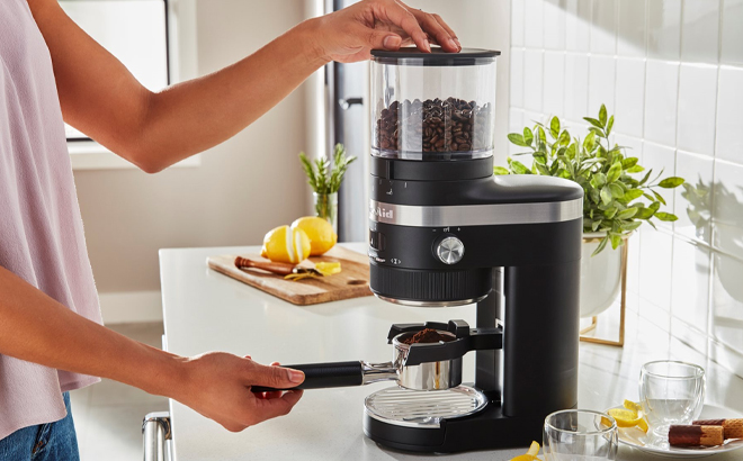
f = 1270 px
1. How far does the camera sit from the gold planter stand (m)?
~1.55 meters
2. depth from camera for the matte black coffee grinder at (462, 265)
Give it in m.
~1.22 meters
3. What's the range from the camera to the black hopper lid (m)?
~1.22 meters
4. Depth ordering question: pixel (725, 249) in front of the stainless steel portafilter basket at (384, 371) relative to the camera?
no
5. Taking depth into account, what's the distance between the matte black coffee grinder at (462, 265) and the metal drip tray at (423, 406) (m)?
~0.16 meters
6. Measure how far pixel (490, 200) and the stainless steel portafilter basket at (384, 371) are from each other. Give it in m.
~0.20 meters
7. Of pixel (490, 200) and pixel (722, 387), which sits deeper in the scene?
pixel (722, 387)
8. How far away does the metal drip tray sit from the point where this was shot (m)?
~1.29 meters
